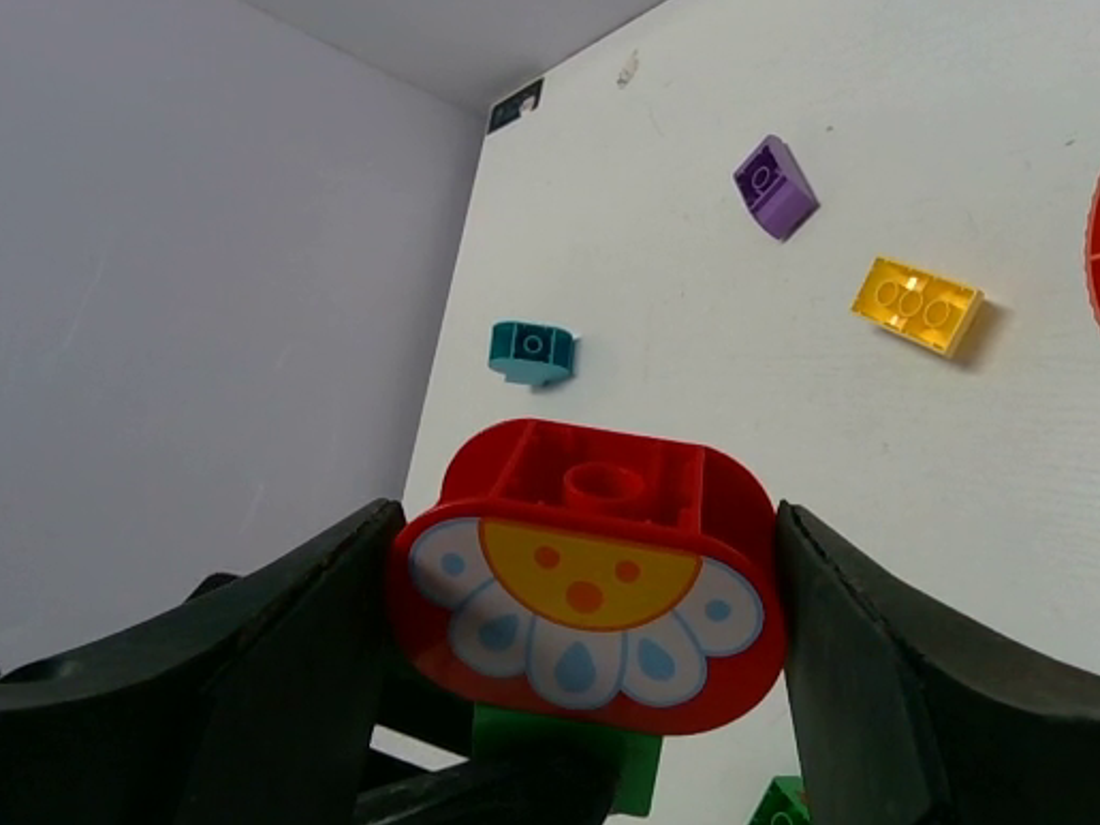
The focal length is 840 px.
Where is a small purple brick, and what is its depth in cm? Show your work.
Position in the image: (780, 199)
Edge pixels: (751, 212), (798, 165)
Size in the image = √((798 − 751)² + (212 − 165)²) = 66 px
Actual size ≈ 3.8 cm
Distance from the camera = focal length × actual size / size in the image = 840 × 3.8 / 66 = 48.4 cm
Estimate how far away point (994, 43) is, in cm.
41.5
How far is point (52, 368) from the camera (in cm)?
72.9
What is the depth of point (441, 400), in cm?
84.6
